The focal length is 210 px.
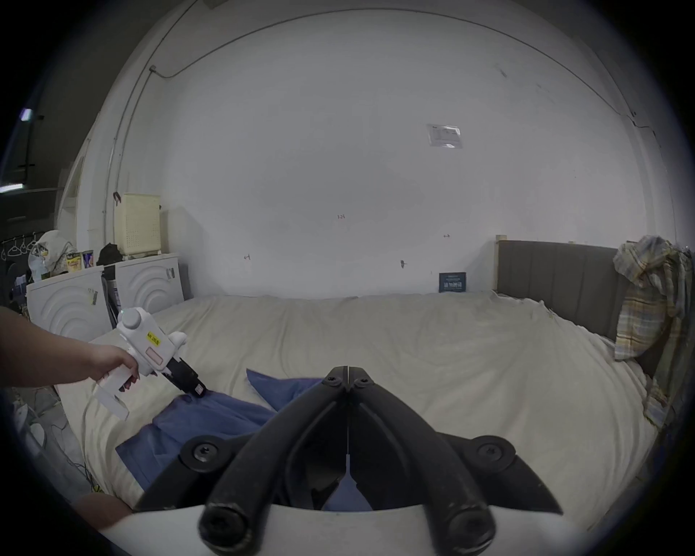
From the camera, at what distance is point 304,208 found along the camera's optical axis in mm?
1143

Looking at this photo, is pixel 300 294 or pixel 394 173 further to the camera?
pixel 300 294

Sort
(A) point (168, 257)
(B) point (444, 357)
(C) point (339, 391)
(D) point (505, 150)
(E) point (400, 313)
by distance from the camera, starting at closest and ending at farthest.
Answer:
1. (C) point (339, 391)
2. (B) point (444, 357)
3. (E) point (400, 313)
4. (D) point (505, 150)
5. (A) point (168, 257)

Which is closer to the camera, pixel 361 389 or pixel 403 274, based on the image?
pixel 361 389

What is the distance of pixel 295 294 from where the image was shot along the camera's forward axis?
1233 mm

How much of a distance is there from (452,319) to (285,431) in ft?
2.468

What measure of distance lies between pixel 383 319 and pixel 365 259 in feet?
1.536

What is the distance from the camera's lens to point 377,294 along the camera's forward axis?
1175 millimetres

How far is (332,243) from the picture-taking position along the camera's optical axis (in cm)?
115.9

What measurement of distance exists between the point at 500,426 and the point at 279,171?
1449mm

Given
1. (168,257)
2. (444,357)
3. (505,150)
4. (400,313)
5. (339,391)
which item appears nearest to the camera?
(339,391)

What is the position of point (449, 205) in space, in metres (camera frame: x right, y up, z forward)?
(0.586, 0.418, 1.047)

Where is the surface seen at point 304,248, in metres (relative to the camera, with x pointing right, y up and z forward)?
(-0.249, 0.175, 1.182)

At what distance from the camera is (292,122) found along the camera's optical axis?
3.448 ft

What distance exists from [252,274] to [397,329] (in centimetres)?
99.9

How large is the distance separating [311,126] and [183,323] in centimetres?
129.6

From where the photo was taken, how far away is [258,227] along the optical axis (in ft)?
3.915

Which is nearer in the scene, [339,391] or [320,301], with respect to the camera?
[339,391]

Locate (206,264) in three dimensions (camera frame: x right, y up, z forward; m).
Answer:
(-1.040, 0.106, 1.289)

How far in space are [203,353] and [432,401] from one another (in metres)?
0.625

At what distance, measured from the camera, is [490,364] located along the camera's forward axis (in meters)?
0.393

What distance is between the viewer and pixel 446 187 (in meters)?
1.029

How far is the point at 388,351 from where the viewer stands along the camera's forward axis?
20.84 inches
